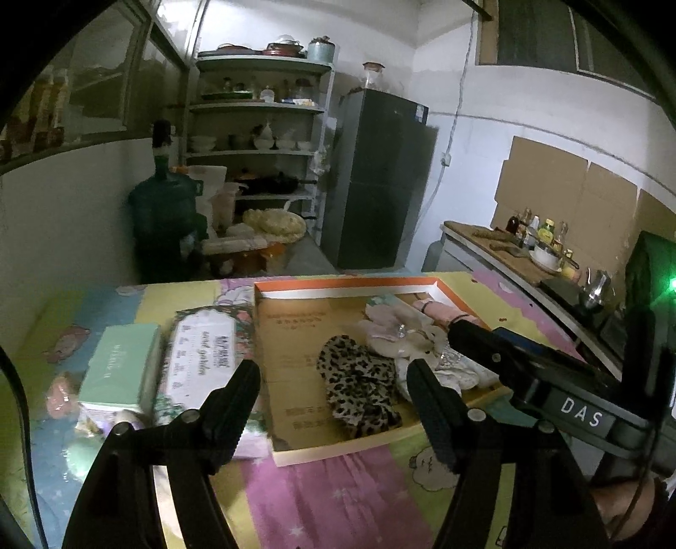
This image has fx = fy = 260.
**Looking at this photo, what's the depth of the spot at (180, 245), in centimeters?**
78.4 cm

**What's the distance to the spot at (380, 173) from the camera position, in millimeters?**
1771 mm

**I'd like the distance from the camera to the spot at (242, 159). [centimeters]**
172.8 cm

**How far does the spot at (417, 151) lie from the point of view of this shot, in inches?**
69.1 in

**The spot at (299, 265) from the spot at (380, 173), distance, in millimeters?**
1162 mm

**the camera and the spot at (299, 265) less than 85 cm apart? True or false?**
false

